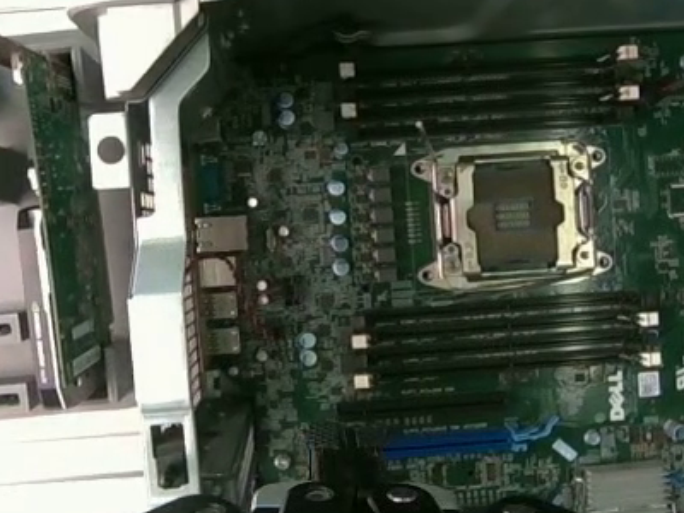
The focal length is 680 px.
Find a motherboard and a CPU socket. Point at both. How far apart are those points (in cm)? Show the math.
Motherboard: pixel (488, 262), depth ≈ 35.3 cm
CPU socket: pixel (513, 219), depth ≈ 35.3 cm
Offset across the image ≈ 2.6 cm
Depth offset = 35.3 − 35.3 = 0.0 cm
Straight-line distance = √(offset across the image² + depth offset²) = √(2.6² + 0.0²) = 2.6 cm
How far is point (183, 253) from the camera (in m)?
0.216
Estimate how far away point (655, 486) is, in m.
0.355
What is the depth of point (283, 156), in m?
0.355
